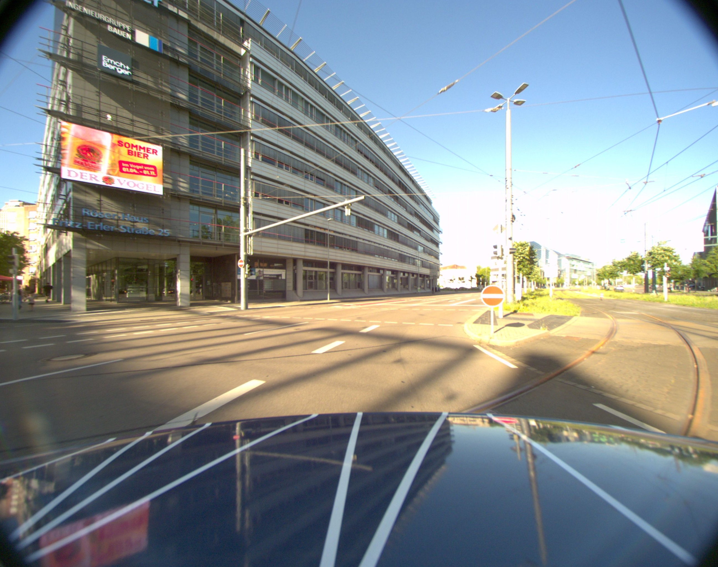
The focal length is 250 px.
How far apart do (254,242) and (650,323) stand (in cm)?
2345

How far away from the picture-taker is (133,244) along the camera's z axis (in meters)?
16.9

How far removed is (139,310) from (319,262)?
15811mm

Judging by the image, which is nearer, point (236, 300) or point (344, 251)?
point (236, 300)

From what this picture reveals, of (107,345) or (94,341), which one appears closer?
(107,345)

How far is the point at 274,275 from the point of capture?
24729 millimetres

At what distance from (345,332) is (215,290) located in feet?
70.7

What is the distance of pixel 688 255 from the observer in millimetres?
47359

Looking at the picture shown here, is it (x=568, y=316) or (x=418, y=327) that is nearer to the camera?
(x=418, y=327)

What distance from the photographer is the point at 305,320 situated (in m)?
12.2

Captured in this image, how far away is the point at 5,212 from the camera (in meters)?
62.1

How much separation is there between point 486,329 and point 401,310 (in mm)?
9257

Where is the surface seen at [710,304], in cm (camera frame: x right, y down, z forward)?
(2211, 112, 1592)

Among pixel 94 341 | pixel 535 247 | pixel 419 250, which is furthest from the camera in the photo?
pixel 419 250

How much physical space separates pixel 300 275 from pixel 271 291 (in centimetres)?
316

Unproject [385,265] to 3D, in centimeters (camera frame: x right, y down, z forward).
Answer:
(381, -314, 3894)

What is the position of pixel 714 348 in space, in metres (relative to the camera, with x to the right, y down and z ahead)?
(8.43, 1.47, 6.00)

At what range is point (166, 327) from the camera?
10.9 meters

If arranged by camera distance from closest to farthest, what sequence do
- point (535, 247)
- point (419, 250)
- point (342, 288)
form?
point (535, 247) → point (342, 288) → point (419, 250)

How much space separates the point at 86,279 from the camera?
15.6 meters

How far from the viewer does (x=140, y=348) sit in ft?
22.3

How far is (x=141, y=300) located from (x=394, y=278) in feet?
114

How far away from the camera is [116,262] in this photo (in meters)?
21.9
